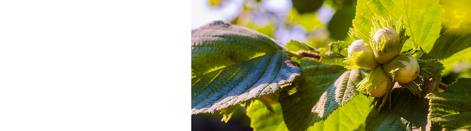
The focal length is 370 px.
<question>How far does the camera sit from the frilled husk leaf @ (x=391, y=45)?
a. 2.1cm
b. 20.0cm
c. 9.4cm
d. 4.4cm</question>
<answer>b. 20.0cm</answer>
<question>40cm — is the green husk @ (x=361, y=61) closer than that to the camera?
a. Yes
b. No</question>
<answer>a. Yes</answer>
<question>If I drew a straight line from the green husk @ (x=361, y=61) to the hazelnut cluster @ (x=383, y=58), how long would it be in centimetres?</question>
<answer>1.1cm.</answer>
